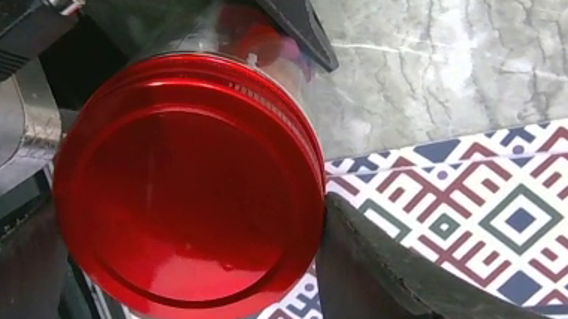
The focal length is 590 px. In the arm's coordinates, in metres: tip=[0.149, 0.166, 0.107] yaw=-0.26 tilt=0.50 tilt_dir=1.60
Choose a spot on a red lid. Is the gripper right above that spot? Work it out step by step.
Red lid: at (190, 180)
Where the gripper would land: (189, 205)
Error right in the image ≈ 0.003 m
Error up in the image ≈ 0.013 m
Image right, in the arm's axes = (cos(yaw), sin(yaw)) = (cos(-0.26), sin(-0.26)) = (0.966, -0.257)
Image up, in the arm's axes = (-sin(yaw), cos(yaw)) = (0.257, 0.966)
Move = error right · image right + error up · image up = 0.003 · (0.966, -0.257) + 0.013 · (0.257, 0.966) = (0.006, 0.012) m
Goal = tip + move = (0.149, 0.166) + (0.006, 0.012) = (0.155, 0.178) m
Length of the move = √(0.006² + 0.012²) = 0.013 m
Lined up (within 0.02 m)? 0.013 < 0.02, so yes
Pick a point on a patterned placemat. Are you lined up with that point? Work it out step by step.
Patterned placemat: at (552, 216)
Where the gripper would land: (189, 205)
Error right in the image ≈ 0.134 m
Error up in the image ≈ -0.055 m
Image right, in the arm's axes = (cos(yaw), sin(yaw)) = (cos(-0.26), sin(-0.26)) = (0.966, -0.257)
Image up, in the arm's axes = (-sin(yaw), cos(yaw)) = (0.257, 0.966)
Move = error right · image right + error up · image up = 0.134 · (0.966, -0.257) + (-0.055) · (0.257, 0.966) = (0.115, -0.088) m
Goal = tip + move = (0.149, 0.166) + (0.115, -0.088) = (0.264, 0.078) m
Length of the move = √(0.115² + (-0.088)²) = 0.145 m
Lined up (within 0.02 m)? 0.145 ≥ 0.02, so no
